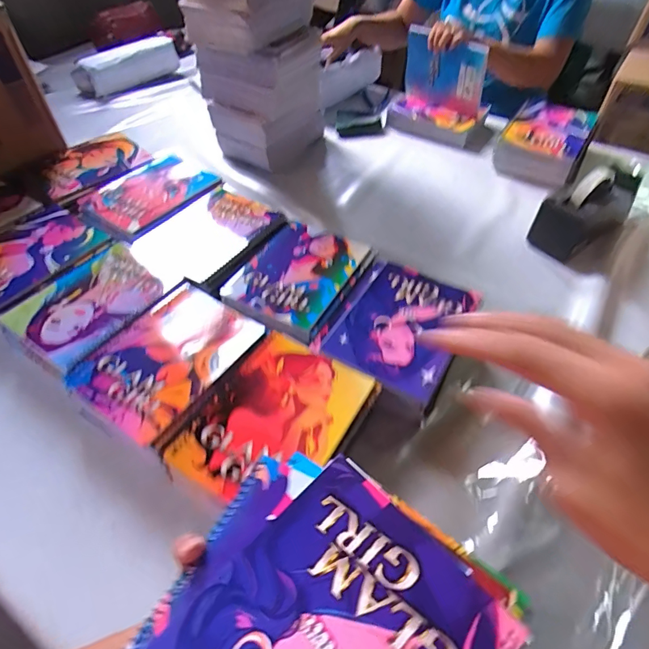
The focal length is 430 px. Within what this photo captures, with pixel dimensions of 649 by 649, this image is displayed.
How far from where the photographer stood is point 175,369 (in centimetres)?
51.9

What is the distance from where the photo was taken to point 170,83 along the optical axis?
113.4cm

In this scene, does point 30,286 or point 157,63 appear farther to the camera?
point 157,63

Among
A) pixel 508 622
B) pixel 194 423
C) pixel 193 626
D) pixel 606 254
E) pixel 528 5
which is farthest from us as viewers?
pixel 528 5

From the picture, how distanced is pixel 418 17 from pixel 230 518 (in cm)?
125.7

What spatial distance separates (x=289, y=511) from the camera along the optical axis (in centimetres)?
29.8

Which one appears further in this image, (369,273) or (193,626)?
(369,273)

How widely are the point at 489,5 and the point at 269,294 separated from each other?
2.965ft

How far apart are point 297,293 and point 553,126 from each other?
0.68 meters

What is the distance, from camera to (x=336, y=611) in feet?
0.81

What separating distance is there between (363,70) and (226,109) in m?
0.41

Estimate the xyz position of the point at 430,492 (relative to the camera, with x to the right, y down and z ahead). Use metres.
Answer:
(0.118, 0.187, 0.481)

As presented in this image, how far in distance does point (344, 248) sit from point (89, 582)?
22.44 inches

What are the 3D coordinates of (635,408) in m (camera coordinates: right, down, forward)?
(0.106, 0.029, 0.147)

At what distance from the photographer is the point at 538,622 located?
0.40m

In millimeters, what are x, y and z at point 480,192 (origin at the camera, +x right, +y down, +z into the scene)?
(305, -259, 841)

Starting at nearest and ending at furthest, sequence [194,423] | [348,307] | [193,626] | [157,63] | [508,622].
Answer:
1. [508,622]
2. [193,626]
3. [194,423]
4. [348,307]
5. [157,63]

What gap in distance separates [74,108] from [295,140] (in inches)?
21.66

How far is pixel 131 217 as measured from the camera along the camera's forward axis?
27.90 inches

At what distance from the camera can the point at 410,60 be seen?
3.137 feet

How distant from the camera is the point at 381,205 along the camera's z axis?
2.697 feet

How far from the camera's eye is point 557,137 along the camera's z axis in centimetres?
83.6

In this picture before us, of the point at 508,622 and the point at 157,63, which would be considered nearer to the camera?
the point at 508,622
